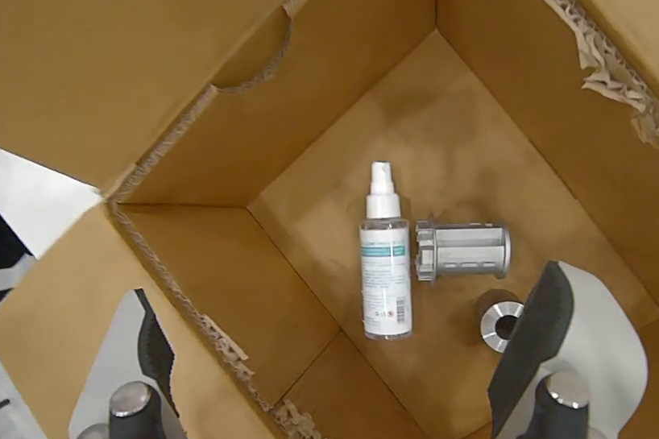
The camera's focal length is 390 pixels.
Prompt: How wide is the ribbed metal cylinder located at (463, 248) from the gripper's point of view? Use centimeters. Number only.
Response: 3.7

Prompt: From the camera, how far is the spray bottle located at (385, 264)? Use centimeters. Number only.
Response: 29.8

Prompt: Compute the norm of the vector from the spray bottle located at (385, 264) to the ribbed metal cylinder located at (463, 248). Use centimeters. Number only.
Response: 5.9

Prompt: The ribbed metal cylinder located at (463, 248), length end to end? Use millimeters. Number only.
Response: 68

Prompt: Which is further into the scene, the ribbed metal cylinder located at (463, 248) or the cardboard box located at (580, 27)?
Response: ribbed metal cylinder

